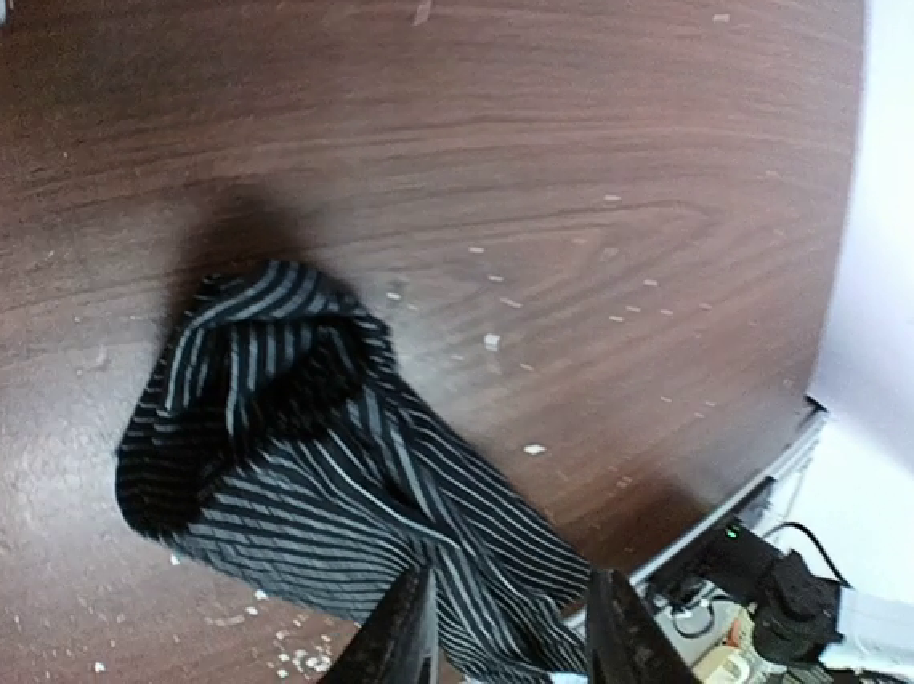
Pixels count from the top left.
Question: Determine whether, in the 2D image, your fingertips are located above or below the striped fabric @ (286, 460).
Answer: below

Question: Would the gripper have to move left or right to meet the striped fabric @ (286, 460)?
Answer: left

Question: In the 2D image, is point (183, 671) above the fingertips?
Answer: no

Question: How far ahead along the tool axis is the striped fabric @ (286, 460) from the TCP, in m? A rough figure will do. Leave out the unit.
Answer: 0.04

